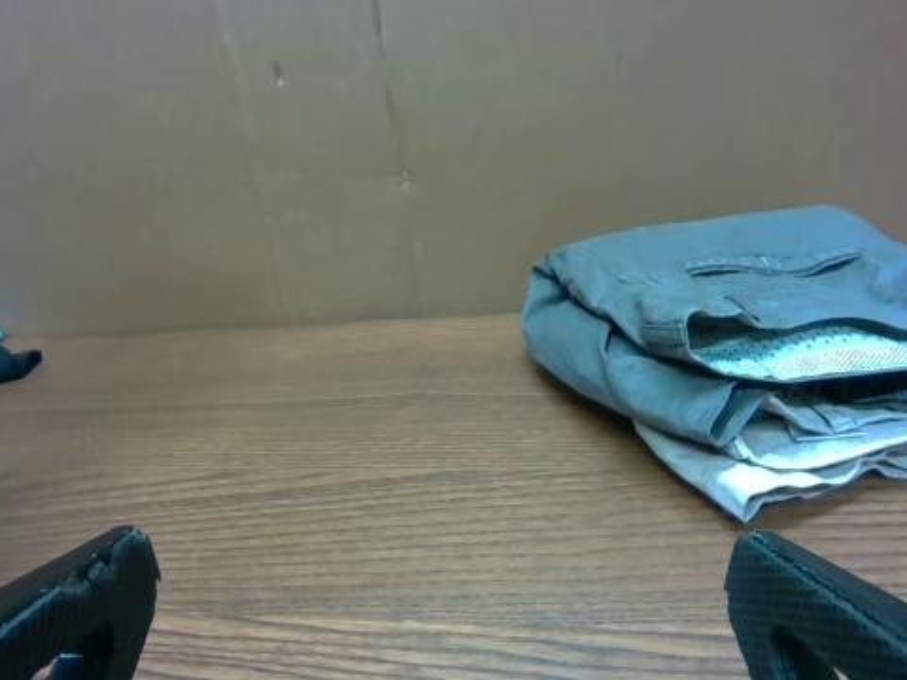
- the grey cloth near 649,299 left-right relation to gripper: Right
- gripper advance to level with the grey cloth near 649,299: 300 millimetres
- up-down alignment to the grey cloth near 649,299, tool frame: Down: 71 millimetres
